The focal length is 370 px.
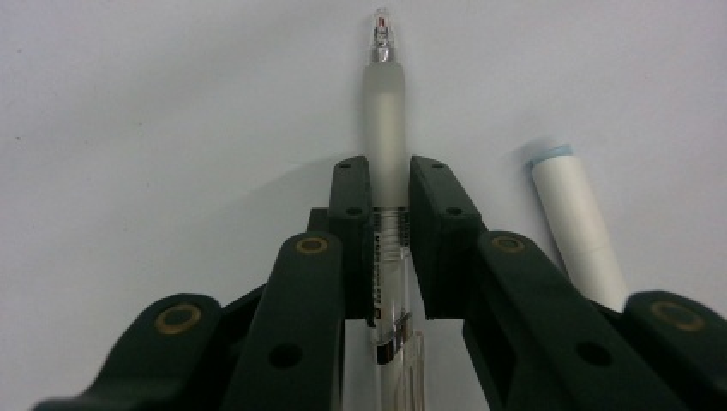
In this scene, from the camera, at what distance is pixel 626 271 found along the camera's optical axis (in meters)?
0.11

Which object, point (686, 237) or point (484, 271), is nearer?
point (484, 271)

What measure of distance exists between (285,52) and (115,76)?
5.4 cm

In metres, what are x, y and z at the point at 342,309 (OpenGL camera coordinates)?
(-0.004, -0.018, -0.064)

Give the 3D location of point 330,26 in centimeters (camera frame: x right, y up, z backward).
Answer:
(-1.0, 5.4, -11.2)

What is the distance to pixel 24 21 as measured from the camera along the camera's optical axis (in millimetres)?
115

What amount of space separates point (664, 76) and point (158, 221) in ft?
0.52

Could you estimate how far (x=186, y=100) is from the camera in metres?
0.11

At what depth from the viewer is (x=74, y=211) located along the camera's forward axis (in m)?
0.12

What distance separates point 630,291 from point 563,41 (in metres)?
0.08

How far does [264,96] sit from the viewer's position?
4.45 inches

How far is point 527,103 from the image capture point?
11.1 cm

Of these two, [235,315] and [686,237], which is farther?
[686,237]

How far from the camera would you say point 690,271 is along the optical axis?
4.34 inches

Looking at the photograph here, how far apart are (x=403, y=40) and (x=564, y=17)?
0.158 ft

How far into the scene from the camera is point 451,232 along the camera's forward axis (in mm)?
75

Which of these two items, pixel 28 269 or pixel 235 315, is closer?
pixel 235 315
